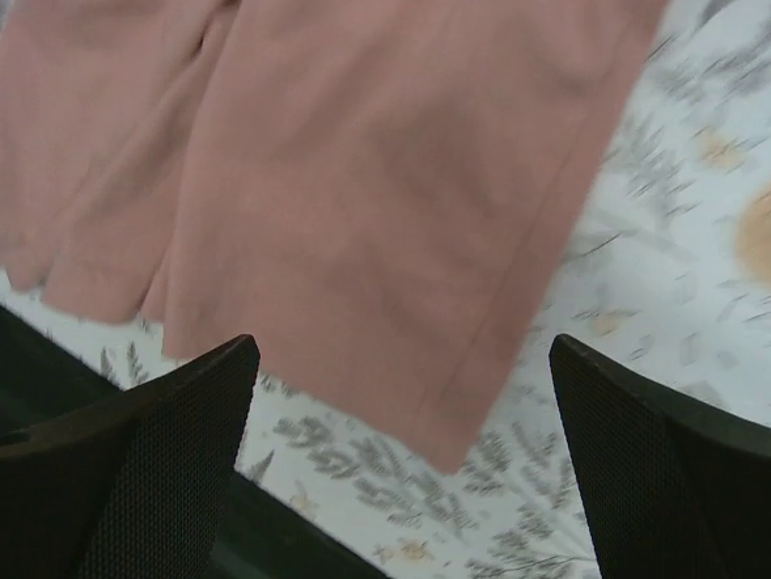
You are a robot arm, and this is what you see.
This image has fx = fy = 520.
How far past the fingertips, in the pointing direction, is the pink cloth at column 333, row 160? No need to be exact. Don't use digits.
ten centimetres
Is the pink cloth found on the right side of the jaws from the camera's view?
no
